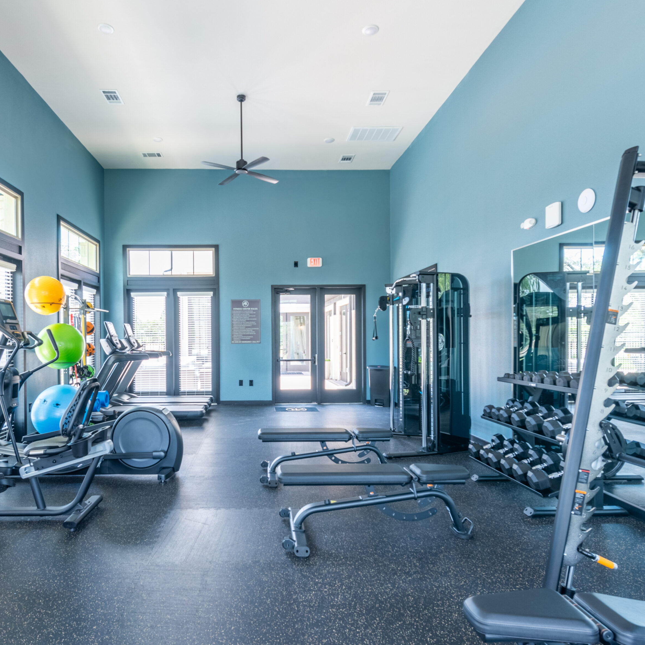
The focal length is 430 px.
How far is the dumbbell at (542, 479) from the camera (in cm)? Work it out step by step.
Endpoints: (526, 476), (562, 476)
Actual span: about 23.1 cm
Span in pixels = 562 - 526 = 36 px
Depth = focal length * actual span / span in pixels = 430 * 23.1 / 36 = 275.9 cm
